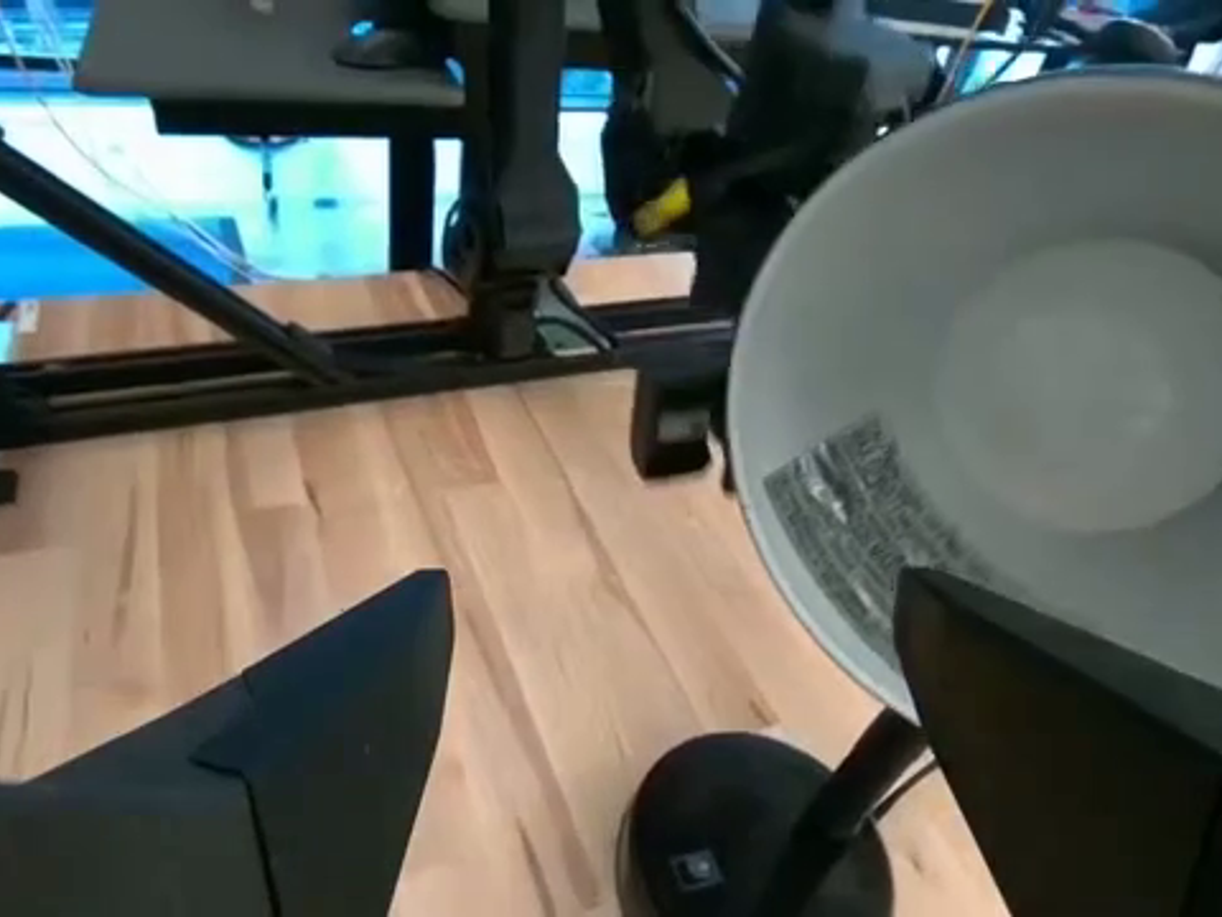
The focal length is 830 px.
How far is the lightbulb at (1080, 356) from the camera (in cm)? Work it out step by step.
Physical span ≈ 6.7 cm
Edges: (1007, 268), (1199, 499)
Span in the image = sqrt((1199 - 1007)^2 + (499 - 268)^2) = 300 px
Distance = focal length * physical span / span in the image = 830 * 6.7 / 300 = 18.5 cm
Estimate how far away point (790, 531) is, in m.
0.195
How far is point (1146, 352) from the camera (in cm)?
17.6
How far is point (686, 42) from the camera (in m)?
0.408
